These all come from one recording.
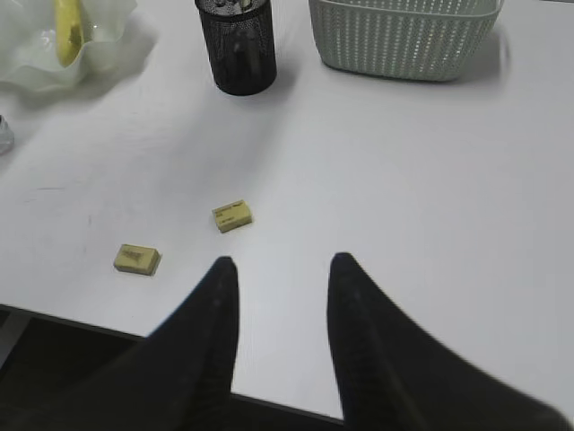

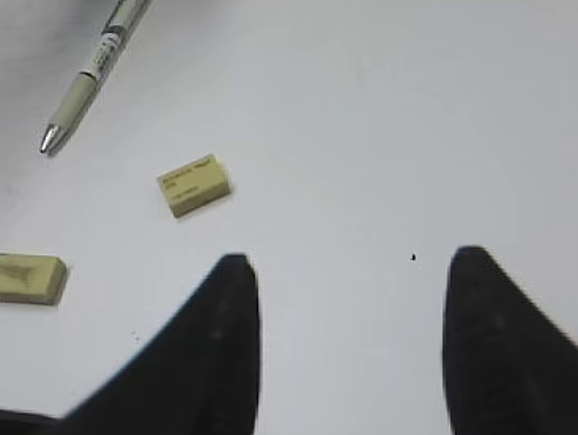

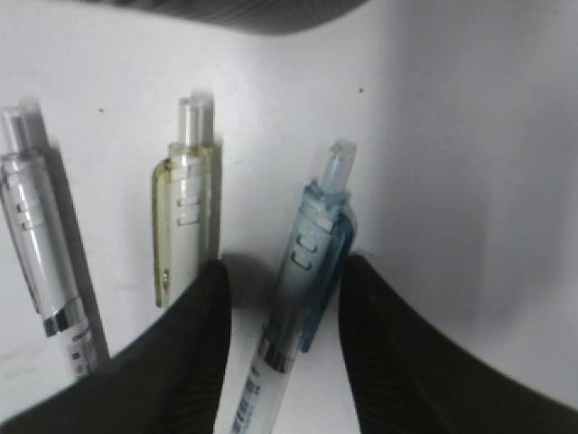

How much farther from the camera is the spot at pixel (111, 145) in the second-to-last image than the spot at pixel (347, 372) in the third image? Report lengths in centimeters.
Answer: 31.1 centimetres.
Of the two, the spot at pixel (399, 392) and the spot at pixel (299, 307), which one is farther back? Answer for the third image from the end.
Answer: The spot at pixel (299, 307).
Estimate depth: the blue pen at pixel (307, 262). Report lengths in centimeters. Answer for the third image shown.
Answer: ~10.8 centimetres.
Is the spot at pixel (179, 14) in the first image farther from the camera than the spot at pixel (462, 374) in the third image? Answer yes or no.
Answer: Yes.
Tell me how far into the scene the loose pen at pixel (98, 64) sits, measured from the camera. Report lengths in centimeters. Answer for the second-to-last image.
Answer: ~44.5 centimetres.
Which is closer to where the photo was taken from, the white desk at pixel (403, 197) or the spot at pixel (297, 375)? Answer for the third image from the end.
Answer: The spot at pixel (297, 375).
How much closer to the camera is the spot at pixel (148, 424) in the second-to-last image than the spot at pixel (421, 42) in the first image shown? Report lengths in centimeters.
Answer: 37.2 centimetres.
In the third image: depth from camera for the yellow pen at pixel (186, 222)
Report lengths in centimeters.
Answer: ~10.8 centimetres.
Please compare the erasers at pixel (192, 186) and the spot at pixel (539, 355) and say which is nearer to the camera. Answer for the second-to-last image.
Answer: The spot at pixel (539, 355).
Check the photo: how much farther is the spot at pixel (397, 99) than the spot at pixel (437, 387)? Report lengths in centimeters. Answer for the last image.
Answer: ~2.9 centimetres.
